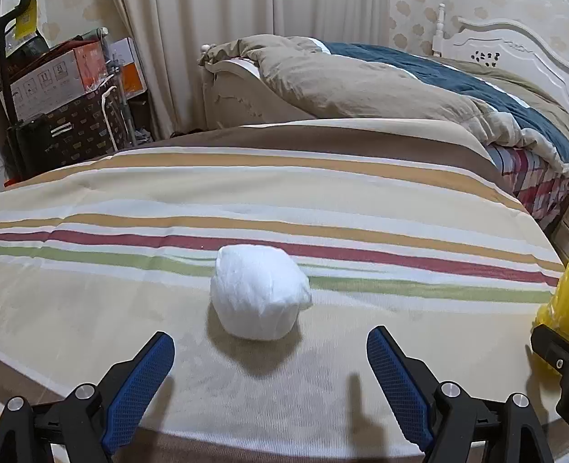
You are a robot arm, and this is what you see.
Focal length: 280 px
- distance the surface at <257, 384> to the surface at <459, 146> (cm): 30
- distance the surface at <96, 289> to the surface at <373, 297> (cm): 17
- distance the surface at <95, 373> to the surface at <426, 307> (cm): 19
